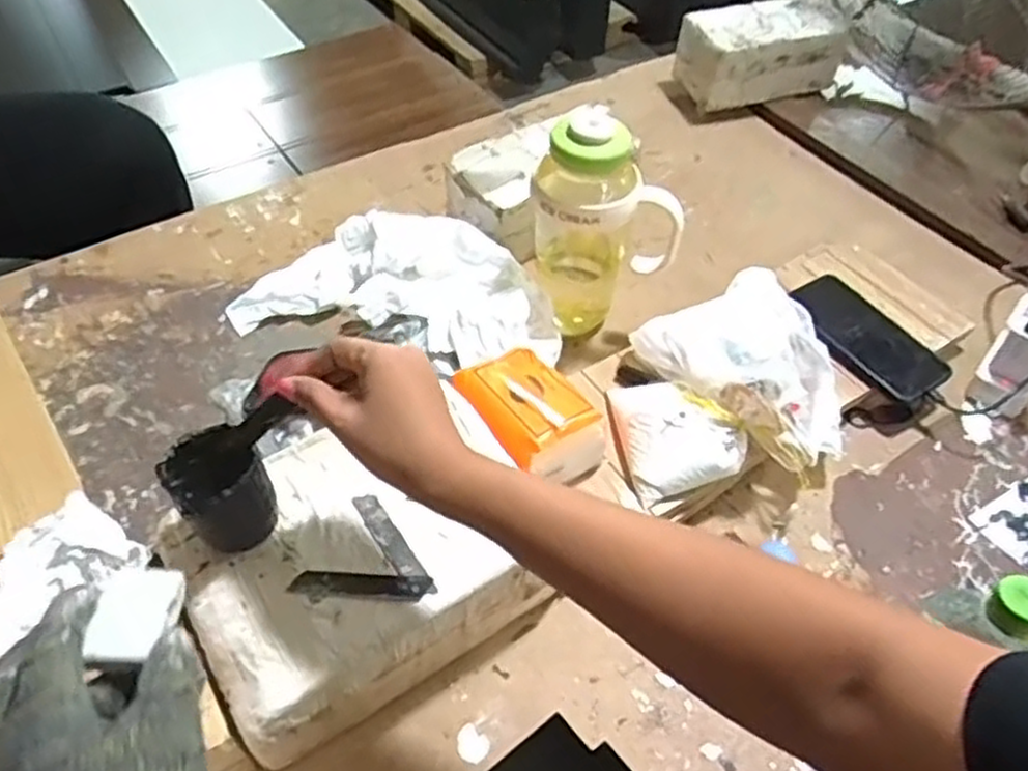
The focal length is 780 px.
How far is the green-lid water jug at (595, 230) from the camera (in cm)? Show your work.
Edges: (588, 107), (588, 337)
Real span ~ 23.1 cm
Apparent span = 337 - 107 = 230 px
Depth = focal length * real span / apparent span = 780 * 23.1 / 230 = 78.3 cm
